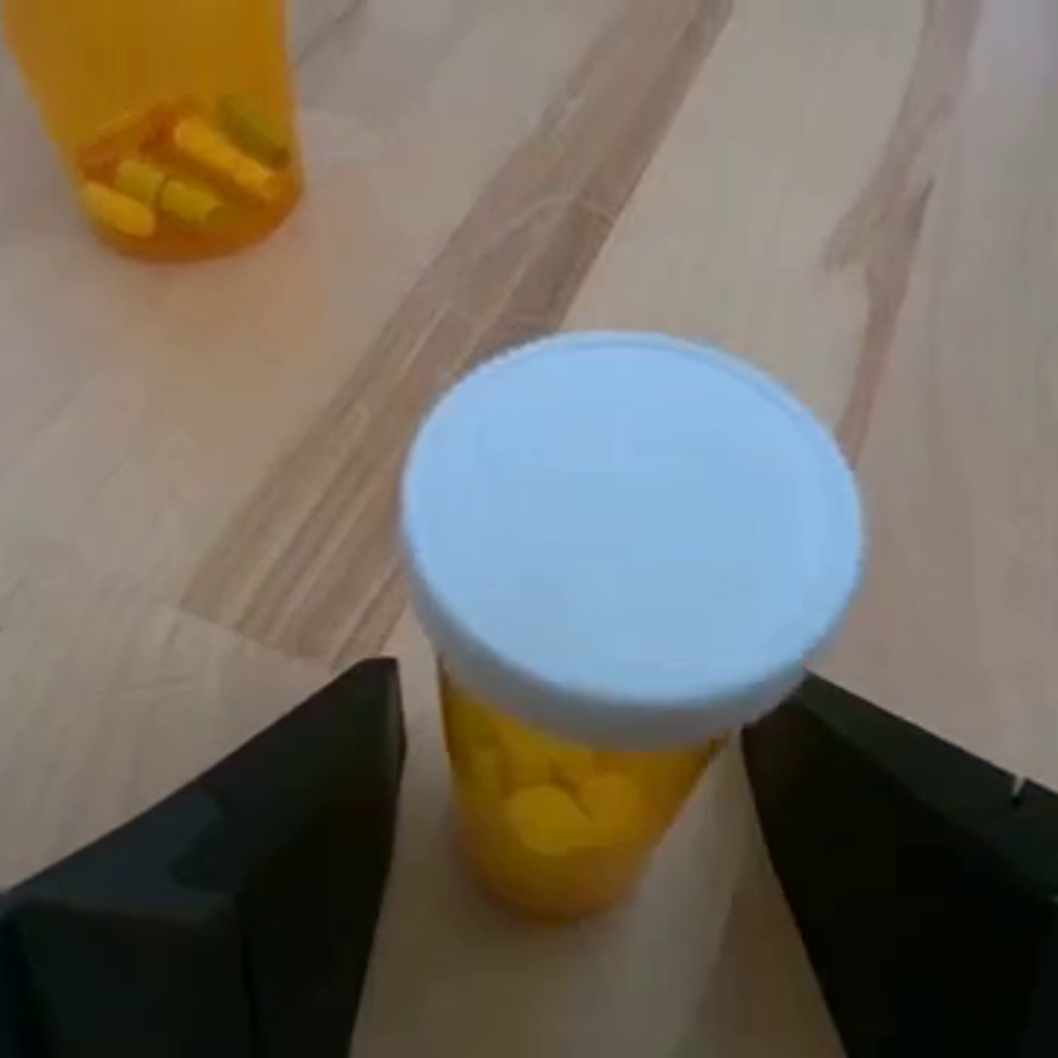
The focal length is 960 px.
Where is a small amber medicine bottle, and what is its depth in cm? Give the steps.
Pixel: (157, 74)
Edge pixels: (48, 129), (295, 129)
Size in the image = 295 - 48 = 247 px
Actual size ≈ 3.7 cm
Distance = focal length · actual size / size in the image = 960 · 3.7 / 247 = 14.4 cm
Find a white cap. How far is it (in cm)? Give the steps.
Pixel: (633, 527)
Edge pixels: (404, 540), (862, 540)
Size in the image = 862 - 404 = 458 px
Actual size ≈ 2.6 cm
Distance = focal length · actual size / size in the image = 960 · 2.6 / 458 = 5.4 cm
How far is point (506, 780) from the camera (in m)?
0.072
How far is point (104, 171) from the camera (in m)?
0.143
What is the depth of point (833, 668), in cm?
11.7
